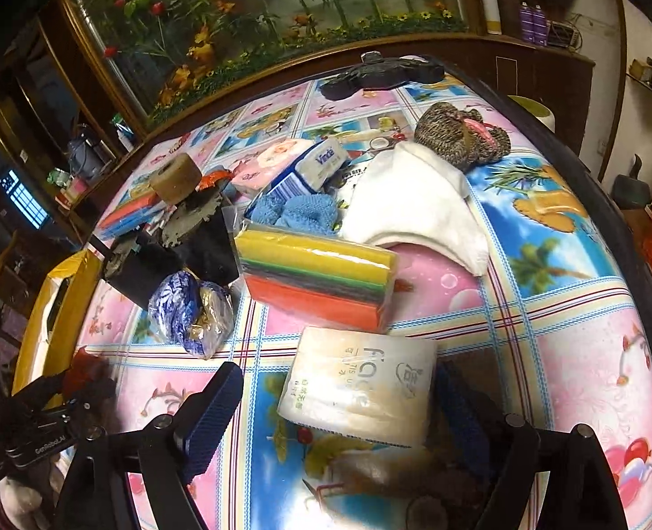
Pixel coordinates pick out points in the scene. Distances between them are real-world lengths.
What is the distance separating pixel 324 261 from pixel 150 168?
2.043 ft

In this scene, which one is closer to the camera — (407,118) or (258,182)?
(258,182)

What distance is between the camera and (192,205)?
0.592 feet

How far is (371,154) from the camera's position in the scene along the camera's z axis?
241mm

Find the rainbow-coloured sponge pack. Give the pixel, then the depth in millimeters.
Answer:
(316, 274), 121 millimeters

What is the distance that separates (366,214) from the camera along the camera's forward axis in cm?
14.5

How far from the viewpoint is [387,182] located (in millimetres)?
141

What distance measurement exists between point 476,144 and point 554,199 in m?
0.069

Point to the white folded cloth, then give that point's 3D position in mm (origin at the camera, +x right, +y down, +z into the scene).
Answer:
(419, 211), at (45, -27, 127)

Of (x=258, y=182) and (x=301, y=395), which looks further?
(x=258, y=182)

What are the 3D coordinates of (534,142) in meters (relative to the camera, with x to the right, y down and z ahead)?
(0.197, -0.125, 0.189)

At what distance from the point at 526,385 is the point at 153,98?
175.9 cm

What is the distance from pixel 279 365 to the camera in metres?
0.144

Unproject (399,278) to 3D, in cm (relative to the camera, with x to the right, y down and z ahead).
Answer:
(4.1, 0.7, 15.2)

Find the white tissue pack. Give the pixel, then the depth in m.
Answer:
(361,386), 0.104 m

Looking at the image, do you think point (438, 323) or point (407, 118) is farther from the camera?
point (407, 118)

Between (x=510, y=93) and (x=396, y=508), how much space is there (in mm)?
1486

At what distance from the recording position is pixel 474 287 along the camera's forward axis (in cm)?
13.2

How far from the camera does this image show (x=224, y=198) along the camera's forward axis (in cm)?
17.3

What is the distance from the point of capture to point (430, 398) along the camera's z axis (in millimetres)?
95

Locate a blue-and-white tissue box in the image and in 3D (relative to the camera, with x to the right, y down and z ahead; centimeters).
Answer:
(311, 166), at (-0.8, -5.7, 15.3)
